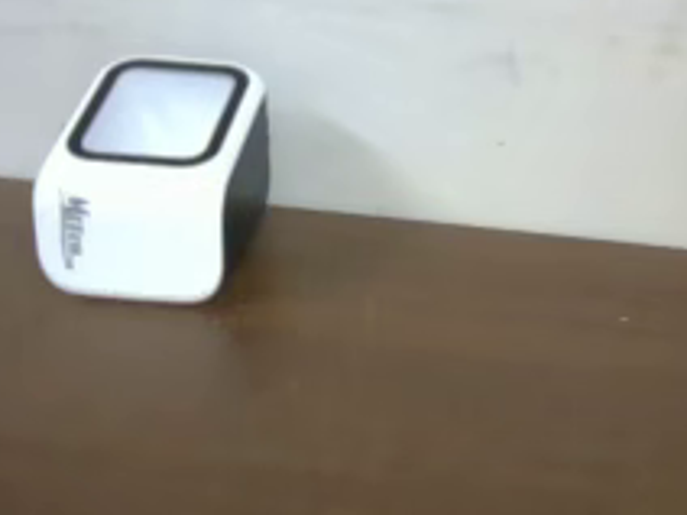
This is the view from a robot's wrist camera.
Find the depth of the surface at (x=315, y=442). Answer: 440 mm.
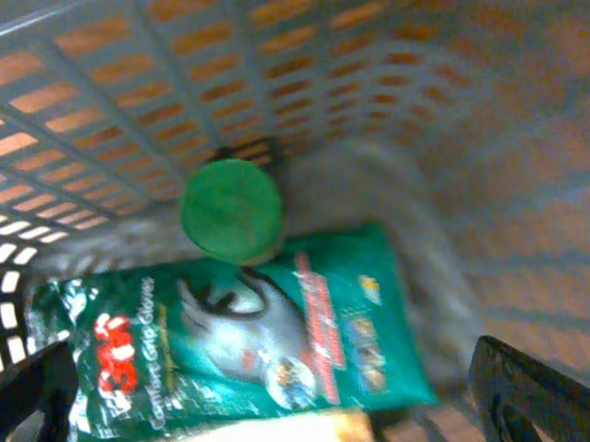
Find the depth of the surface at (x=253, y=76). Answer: 208 mm.
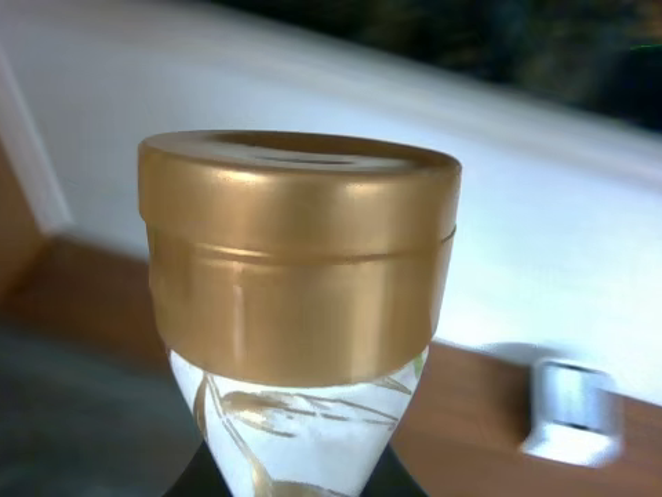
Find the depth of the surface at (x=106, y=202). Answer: 636 mm.
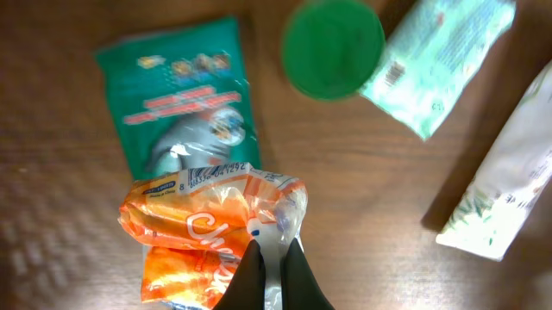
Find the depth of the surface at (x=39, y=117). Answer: 285 mm.
